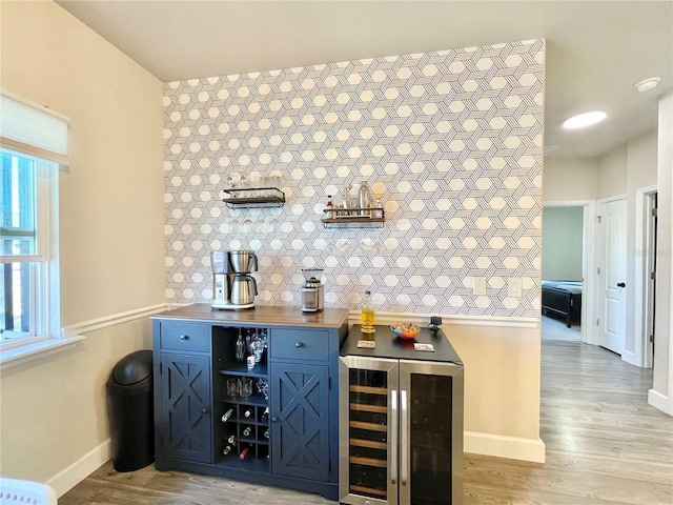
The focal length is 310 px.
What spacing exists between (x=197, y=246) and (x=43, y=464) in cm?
160

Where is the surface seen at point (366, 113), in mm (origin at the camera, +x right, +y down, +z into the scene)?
(226, -1051, 2375)

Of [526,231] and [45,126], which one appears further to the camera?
[526,231]

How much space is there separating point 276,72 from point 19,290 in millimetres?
2238

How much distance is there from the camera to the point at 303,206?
248cm

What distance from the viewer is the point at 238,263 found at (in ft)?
7.55

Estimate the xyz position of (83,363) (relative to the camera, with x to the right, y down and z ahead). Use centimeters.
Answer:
(-161, 71, 201)

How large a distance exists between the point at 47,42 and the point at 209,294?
186cm

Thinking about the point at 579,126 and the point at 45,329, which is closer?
the point at 45,329

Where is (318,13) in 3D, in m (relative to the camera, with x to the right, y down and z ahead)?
(-0.11, -1.45, 1.91)

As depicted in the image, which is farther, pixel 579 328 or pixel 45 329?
pixel 579 328

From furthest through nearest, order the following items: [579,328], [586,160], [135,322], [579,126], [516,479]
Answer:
1. [579,328]
2. [586,160]
3. [579,126]
4. [135,322]
5. [516,479]

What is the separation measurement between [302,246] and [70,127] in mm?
1639

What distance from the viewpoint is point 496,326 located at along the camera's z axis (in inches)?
87.4

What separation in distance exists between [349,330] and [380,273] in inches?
19.0

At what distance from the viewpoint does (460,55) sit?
7.34 feet

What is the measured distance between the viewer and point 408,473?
1.67 metres

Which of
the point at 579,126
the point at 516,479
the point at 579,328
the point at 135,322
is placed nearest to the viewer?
the point at 516,479

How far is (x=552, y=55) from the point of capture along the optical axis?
2311 mm

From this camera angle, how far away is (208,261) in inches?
104

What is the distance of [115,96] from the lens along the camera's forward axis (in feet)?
7.36

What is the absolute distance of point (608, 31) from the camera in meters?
2.05

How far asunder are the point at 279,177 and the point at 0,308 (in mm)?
1808
